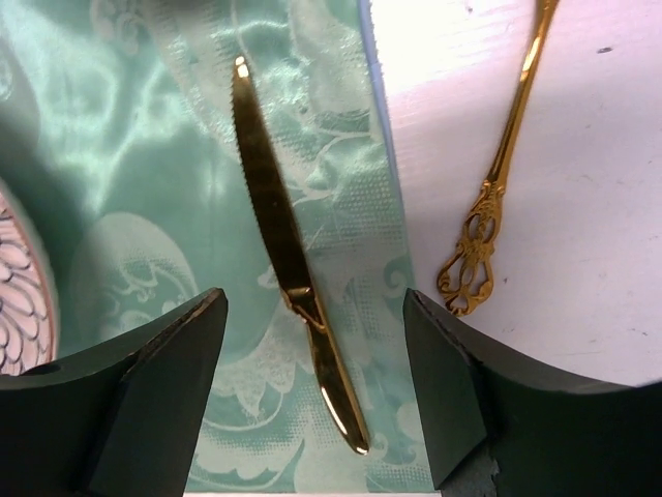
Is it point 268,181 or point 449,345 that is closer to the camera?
point 449,345

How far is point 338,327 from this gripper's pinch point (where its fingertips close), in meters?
0.065

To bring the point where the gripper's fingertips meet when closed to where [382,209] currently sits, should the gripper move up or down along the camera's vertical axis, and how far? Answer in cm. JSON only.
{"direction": "up", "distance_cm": 3.7}

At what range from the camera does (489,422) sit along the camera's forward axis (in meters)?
0.072

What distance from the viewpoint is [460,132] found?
0.166 metres

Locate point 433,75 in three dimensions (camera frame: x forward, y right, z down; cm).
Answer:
(15.9, 4.1, -7.1)

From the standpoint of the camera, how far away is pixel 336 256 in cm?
19.5

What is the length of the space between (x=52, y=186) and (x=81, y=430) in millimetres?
189

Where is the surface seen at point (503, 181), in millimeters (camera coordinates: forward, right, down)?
(170, 73, -31)

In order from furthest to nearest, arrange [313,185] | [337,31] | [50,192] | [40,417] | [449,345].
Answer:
1. [50,192]
2. [313,185]
3. [337,31]
4. [449,345]
5. [40,417]

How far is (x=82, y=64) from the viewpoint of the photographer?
0.593 ft

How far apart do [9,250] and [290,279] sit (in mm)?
154

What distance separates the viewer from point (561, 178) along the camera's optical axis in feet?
0.546

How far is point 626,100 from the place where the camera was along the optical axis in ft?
0.499

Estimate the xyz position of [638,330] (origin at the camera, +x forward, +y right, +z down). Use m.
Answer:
(0.186, 0.143, 0.035)

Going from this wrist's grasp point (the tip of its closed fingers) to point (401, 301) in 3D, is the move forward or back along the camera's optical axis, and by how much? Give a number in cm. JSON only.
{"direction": "forward", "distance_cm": 4.8}

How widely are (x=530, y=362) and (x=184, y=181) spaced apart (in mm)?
167

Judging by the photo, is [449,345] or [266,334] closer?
[449,345]

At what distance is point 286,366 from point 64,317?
13.9 centimetres

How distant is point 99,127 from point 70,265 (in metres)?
0.084

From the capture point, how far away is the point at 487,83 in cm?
15.8

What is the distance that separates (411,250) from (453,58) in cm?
8.1

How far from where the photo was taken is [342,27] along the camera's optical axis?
0.516 ft

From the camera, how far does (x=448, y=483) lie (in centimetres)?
9.7

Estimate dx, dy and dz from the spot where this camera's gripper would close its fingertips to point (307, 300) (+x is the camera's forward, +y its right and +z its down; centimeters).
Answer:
(5.7, -0.6, 0.7)

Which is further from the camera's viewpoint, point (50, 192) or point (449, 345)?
point (50, 192)

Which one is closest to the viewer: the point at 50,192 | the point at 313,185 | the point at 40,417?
the point at 40,417
